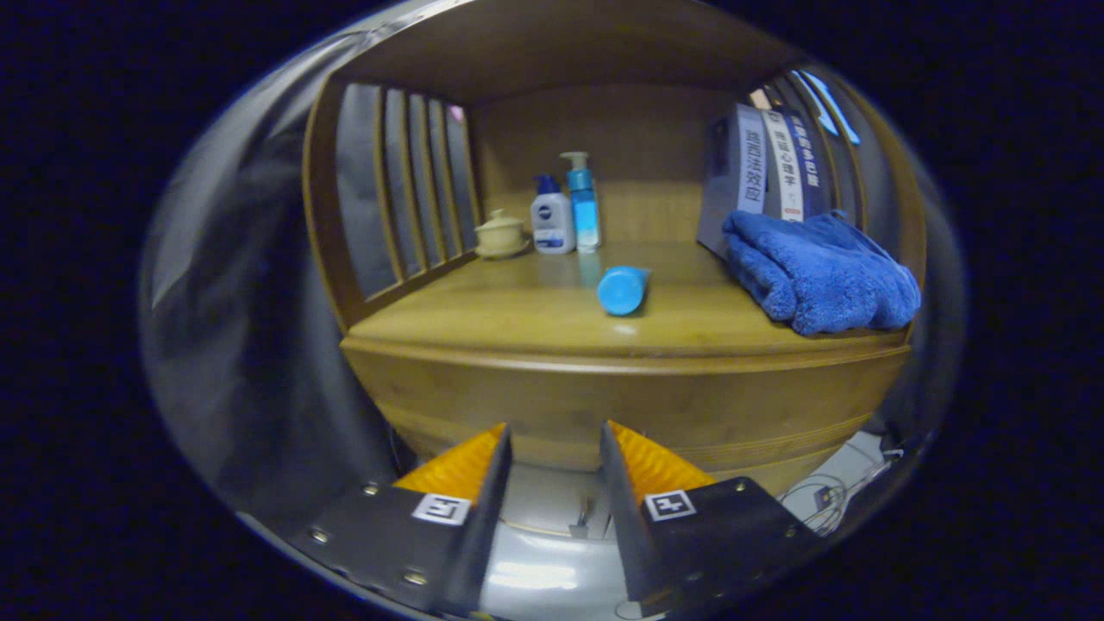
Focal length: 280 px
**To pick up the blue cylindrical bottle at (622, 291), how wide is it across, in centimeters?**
3.3 centimeters.

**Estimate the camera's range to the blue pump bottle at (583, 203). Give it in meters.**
0.373 meters.

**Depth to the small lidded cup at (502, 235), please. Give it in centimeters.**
39.6 centimeters.

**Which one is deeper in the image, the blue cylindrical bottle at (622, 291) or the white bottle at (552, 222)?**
The white bottle.

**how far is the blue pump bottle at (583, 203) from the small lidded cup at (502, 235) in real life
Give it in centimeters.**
13.0 centimeters.

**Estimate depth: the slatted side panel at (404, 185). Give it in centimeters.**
28.7 centimeters.

